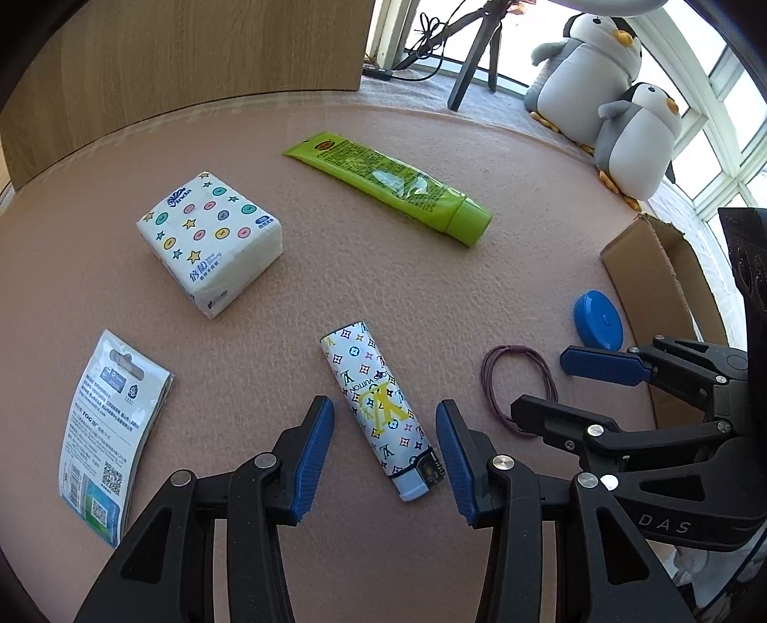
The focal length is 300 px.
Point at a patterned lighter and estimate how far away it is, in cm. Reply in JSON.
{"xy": [378, 412], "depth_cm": 11.7}
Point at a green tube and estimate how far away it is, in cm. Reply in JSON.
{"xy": [388, 184], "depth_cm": 17.1}
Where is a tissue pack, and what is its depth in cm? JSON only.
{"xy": [211, 239], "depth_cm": 11.3}
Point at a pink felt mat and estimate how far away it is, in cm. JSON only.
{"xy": [383, 287], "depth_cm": 15.4}
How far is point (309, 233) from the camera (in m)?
0.16
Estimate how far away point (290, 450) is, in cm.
8.5
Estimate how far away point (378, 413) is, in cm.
11.7
